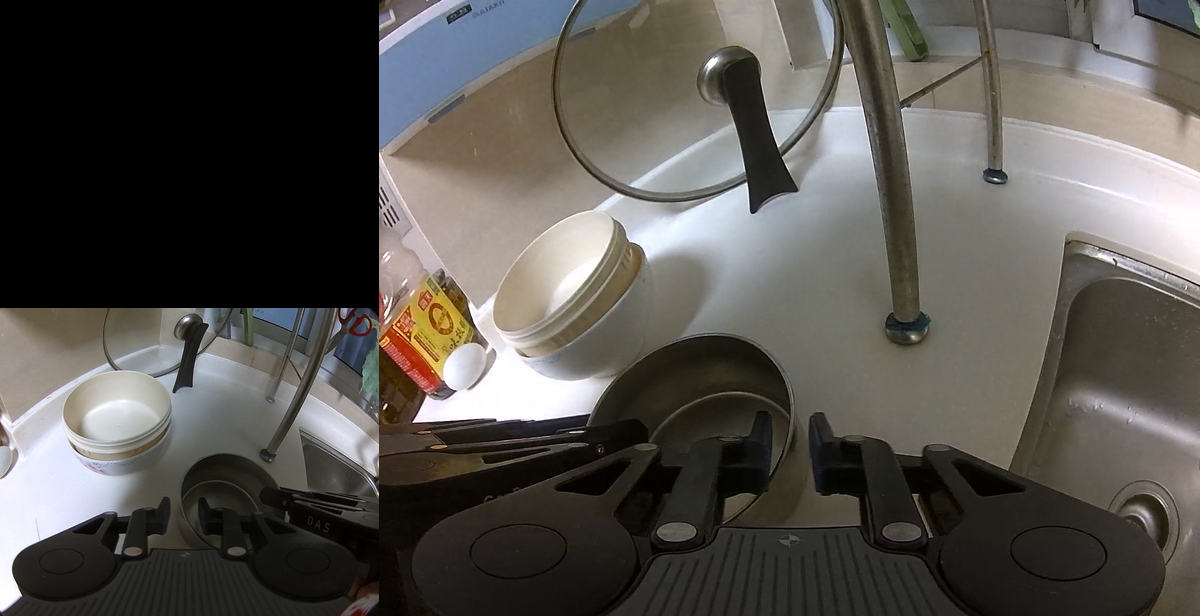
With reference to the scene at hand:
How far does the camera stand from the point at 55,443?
0.230 m

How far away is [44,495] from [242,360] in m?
0.536

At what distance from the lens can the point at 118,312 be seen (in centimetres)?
25.9

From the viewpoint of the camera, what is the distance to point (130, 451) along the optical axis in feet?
0.488

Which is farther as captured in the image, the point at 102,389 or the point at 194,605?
the point at 102,389

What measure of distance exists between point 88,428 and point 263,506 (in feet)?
0.770

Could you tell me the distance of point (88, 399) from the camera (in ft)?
0.625

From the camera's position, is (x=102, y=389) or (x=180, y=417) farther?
(x=180, y=417)

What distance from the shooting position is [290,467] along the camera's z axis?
272mm

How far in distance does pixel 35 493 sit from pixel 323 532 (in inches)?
11.97

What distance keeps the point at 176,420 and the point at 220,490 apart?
0.488ft

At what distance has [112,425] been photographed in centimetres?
21.5

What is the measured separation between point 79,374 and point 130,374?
0.535ft

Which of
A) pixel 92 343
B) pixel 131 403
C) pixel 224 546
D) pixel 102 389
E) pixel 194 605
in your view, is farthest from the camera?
pixel 92 343

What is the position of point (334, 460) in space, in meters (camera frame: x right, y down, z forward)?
(0.420, 0.010, 0.367)

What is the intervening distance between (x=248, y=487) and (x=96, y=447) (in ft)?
0.576

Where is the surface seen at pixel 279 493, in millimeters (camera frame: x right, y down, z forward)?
(90, 35, 152)

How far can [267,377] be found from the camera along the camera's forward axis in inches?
16.65

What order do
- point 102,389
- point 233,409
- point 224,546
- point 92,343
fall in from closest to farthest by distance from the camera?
point 224,546
point 102,389
point 92,343
point 233,409

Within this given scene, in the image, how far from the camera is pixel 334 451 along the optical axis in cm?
35.8

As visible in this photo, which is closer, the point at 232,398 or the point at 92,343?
the point at 92,343

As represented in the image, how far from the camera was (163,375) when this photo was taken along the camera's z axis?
16.89 inches

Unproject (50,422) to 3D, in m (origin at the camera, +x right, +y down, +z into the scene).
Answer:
(-0.232, -0.060, 0.232)
